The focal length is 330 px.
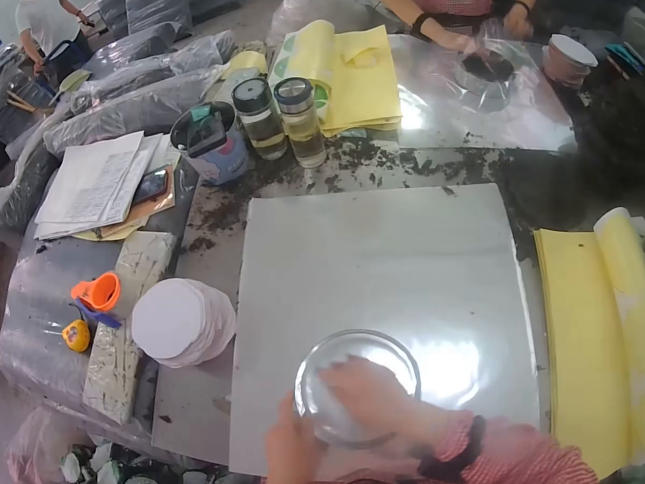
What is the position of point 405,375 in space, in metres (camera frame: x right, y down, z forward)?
(0.125, 0.200, 0.453)

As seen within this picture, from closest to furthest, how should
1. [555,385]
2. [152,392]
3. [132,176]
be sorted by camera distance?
[555,385] → [152,392] → [132,176]

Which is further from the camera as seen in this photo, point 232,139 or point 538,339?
point 232,139

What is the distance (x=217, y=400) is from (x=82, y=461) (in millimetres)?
1271

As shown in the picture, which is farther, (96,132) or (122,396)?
(96,132)

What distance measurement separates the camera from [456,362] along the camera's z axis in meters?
0.46

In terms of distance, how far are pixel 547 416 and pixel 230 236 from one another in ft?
2.23

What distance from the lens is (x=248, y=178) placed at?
2.299ft

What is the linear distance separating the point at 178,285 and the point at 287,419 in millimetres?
275

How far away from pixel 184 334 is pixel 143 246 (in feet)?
0.82

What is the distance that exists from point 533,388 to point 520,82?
0.74 metres

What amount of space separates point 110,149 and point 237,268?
604 millimetres

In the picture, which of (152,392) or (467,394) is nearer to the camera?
(467,394)

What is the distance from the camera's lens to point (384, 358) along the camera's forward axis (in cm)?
47.4

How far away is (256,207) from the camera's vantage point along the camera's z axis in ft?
2.15

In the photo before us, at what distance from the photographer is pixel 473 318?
0.48m

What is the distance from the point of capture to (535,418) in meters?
0.39

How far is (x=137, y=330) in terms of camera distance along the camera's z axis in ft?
1.54

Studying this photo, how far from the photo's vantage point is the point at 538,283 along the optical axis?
1.626 ft

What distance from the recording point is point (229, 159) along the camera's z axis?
2.133 feet

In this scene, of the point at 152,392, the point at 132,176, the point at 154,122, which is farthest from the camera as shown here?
the point at 154,122

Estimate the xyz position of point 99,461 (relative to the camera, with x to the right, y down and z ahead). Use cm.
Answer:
(-84.8, 85.6, 82.4)

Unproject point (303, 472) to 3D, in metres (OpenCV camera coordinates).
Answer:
(-0.023, 0.301, 0.348)
